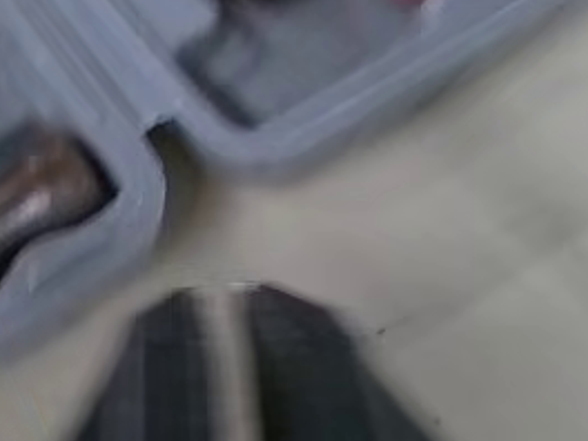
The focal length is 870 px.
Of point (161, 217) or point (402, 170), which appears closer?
point (161, 217)

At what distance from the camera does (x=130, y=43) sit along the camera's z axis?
0.161 m

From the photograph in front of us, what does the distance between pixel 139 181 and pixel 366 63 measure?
0.051 meters

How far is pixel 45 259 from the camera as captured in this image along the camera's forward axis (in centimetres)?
14.1

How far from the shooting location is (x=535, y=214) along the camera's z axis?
174mm

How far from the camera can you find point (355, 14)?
0.175 m

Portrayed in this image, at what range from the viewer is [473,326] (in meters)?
0.164

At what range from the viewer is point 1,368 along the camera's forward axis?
0.478 feet

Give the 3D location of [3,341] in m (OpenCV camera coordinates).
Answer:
(-0.048, 0.020, 0.137)

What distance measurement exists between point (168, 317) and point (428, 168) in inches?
3.78

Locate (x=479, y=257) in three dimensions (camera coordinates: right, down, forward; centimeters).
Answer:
(3.4, 0.7, 16.9)

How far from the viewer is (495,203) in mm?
174

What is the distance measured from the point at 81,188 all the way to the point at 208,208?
0.087 feet

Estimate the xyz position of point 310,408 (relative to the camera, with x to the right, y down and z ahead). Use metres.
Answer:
(0.001, 0.016, 0.073)

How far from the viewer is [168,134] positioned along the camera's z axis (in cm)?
16.0

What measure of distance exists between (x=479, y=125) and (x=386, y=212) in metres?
0.027

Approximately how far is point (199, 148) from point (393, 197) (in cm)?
3.9

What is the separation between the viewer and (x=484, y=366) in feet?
0.528

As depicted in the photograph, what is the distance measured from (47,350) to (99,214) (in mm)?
26
